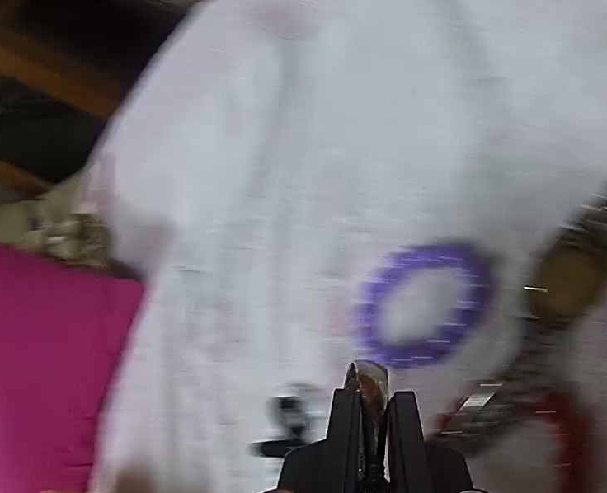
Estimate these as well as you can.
How far is the spot at pixel [155, 39] from me, looking through this camera in mm? Leave out the unit. -> 958
Quick one: the spot at pixel [190, 192] nearer the lens than the spot at pixel [284, 130]? Yes or no? -> No
Tell me the distance between the camera and the spot at pixel [587, 387]. Use mm. Leave out the unit. -> 128
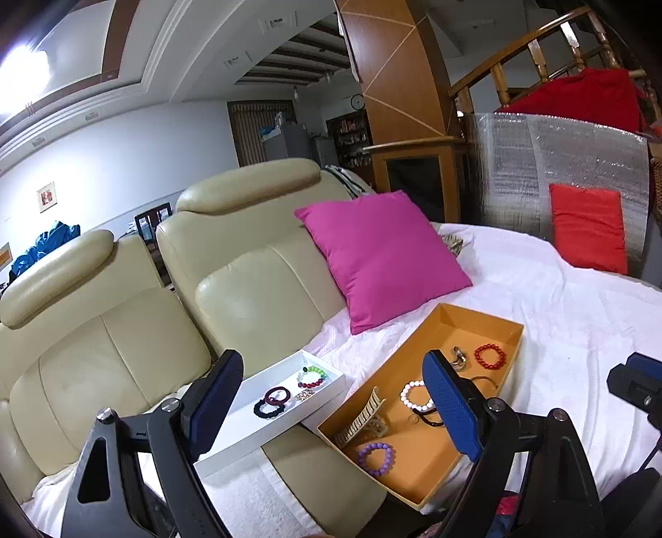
How far is the spot at pixel [256, 300] from me, looking through this camera in mm? Leave out the unit. -> 589
Quick one: the spot at pixel [475, 352] nearer the lens than the spot at pixel [207, 92]? Yes or no? -> Yes
Tell me the distance between the camera and the spot at pixel [293, 240]. Use mm. Leave out the unit. -> 693
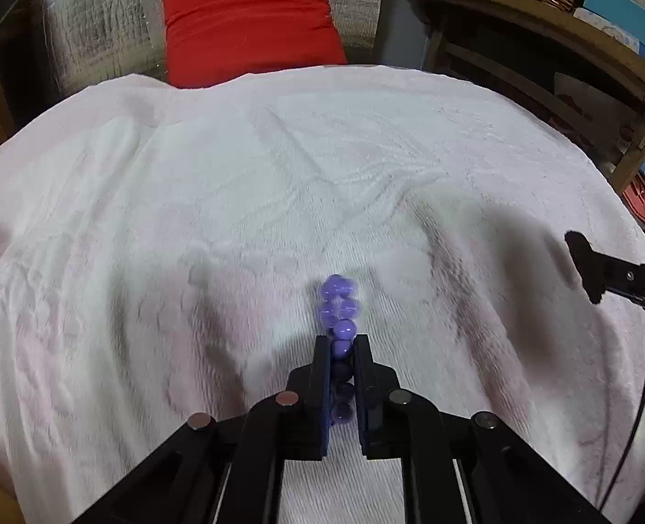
How far is the spot at pixel [244, 407] from me, looking through this camera in mm? Leave out the unit. -> 115
Quick one: the spot at pixel [354, 267] nearer the lens than the spot at pixel [210, 131]? Yes or no? -> Yes
Tell me the distance between the camera and the spot at pixel [293, 348]. Use mm. Leave out the unit. -> 131
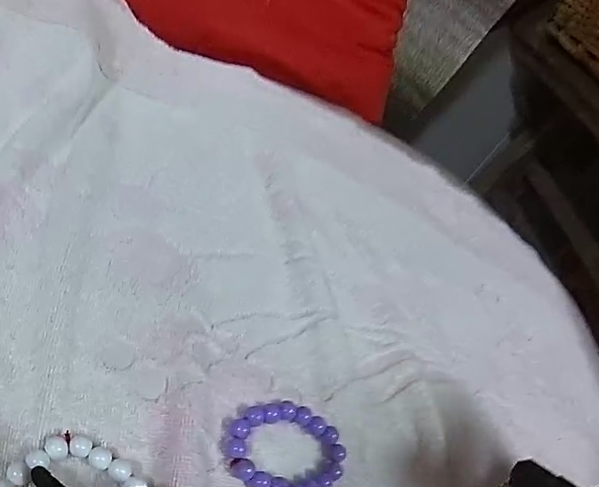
How far is the spot at pixel [453, 455] from me, looking through this camera in mm? Leave out the unit. -> 313
Quick one: the spot at pixel [261, 386] nearer the lens than the spot at pixel [532, 124]? Yes or no? -> Yes
Tell me the distance between the camera and the spot at pixel [240, 353]. Use mm. Leave out the unit. -> 272
